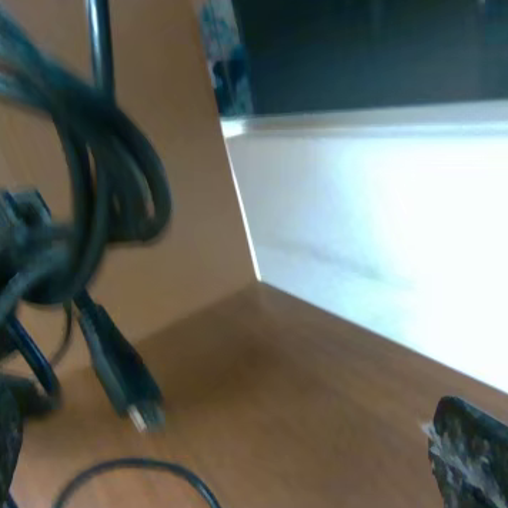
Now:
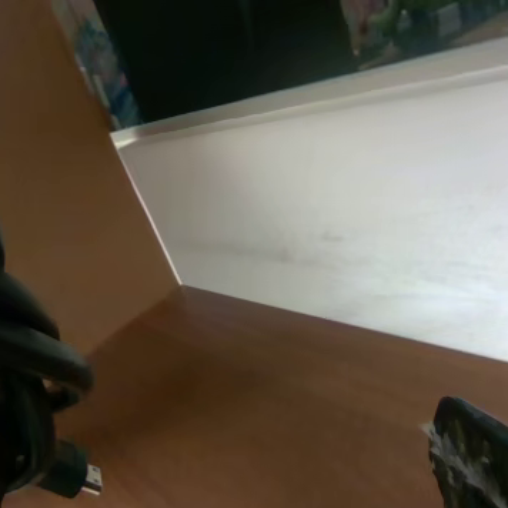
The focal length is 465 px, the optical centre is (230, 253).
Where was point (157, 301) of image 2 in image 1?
[234, 291]
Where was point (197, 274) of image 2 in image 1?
[275, 271]
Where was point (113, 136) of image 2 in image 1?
[223, 124]
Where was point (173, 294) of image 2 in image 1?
[249, 287]
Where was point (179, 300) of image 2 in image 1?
[253, 293]
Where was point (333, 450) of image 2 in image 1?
[388, 479]
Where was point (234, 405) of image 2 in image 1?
[293, 410]
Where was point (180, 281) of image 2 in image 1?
[258, 276]
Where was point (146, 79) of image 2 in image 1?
[265, 73]
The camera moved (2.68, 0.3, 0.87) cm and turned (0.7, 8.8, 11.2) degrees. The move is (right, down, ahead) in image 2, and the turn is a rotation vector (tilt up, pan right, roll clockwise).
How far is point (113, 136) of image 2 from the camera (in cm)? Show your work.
Match in image 1: (223, 124)
Lens distortion: small
Without the rotation = (223, 124) rotated by (-0.7, -8.8, -11.2) degrees = (126, 139)
Shift in x = 126 − 113 = 13 px
Pixels from centre = 126 − 230 = -104 px
Depth = (focal length × move right − pixels from centre × move ahead) / shift = (465 × 2.68 − (-104) × 0.87) / 13 = (1246.2 − (-90.48)) / 13 = 1336.68 / 13 = 102.8 cm
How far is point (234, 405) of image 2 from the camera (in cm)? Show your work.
Match in image 1: (293, 410)
Lens distortion: small
Without the rotation = (293, 410) rotated by (-0.7, -8.8, -11.2) degrees = (251, 406)
Shift in x = 251 − 234 = 17 px
Pixels from centre = 251 − 230 = 21 px
Depth = (focal length × move right − pixels from centre × move ahead) / shift = (465 × 2.68 − 21 × 0.87) / 17 = (1246.2 − 18.27) / 17 = 1227.93 / 17 = 72.2 cm
